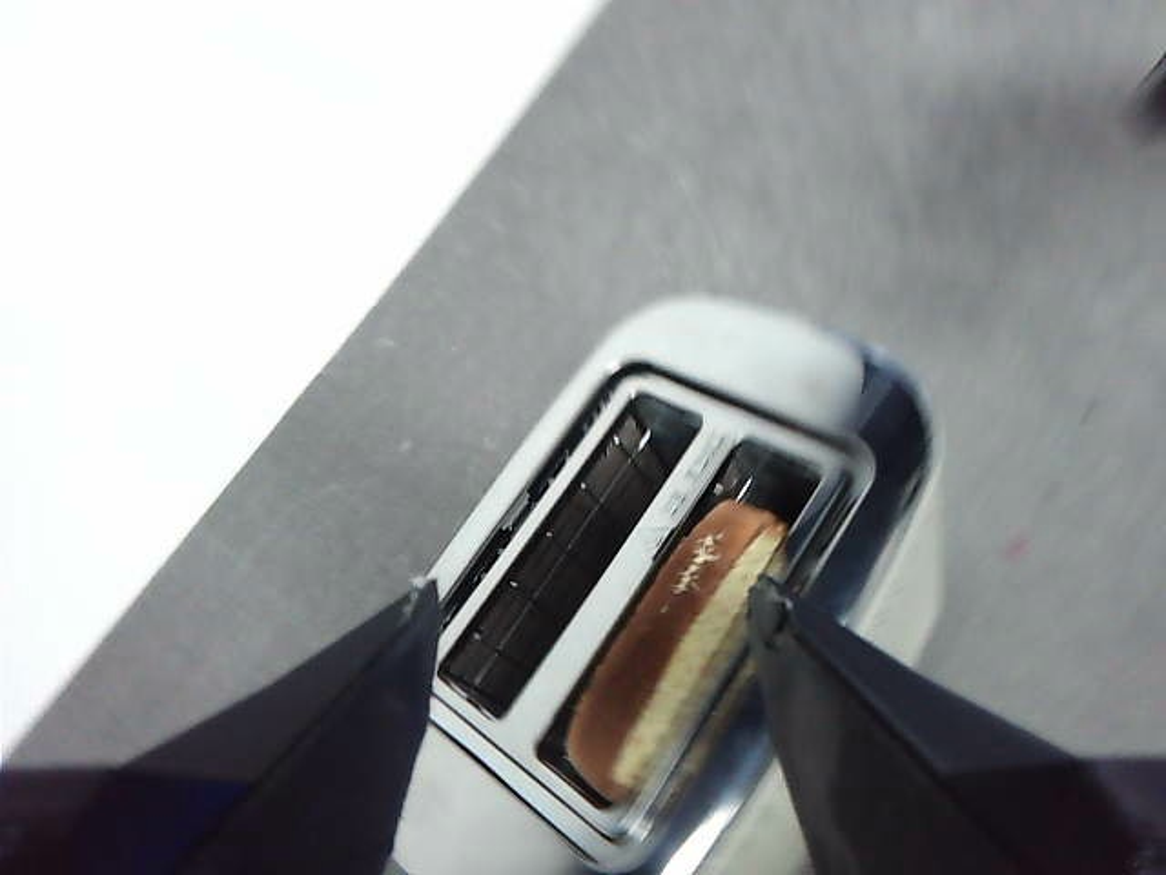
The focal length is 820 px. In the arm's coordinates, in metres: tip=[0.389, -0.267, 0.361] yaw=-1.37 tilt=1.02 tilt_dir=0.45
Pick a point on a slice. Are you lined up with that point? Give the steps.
Slice: pixel (684, 646)
Going straight down, the gripper lands: below the picture
Gap right in the picture ~ -0.020 m
Gap up in the picture ~ 0.043 m
Picture right, in the arm's axes = (cos(yaw), sin(yaw)) = (cos(-1.37), sin(-1.37)) = (0.199, -0.980)
Picture up, in the arm's axes = (-sin(yaw), cos(yaw)) = (0.980, 0.199)
Move = gap right * picture right + gap up * picture up = -0.020 * (0.199, -0.980) + 0.043 * (0.980, 0.199) = (0.038, 0.028) m
New position = tip + move = (0.389, -0.267) + (0.038, 0.028) = (0.427, -0.239) m
Distance to move = sqrt(0.038**2 + 0.028**2) = 0.047 m
Lined up (within 0.02 m)? 0.047 >= 0.02, so no
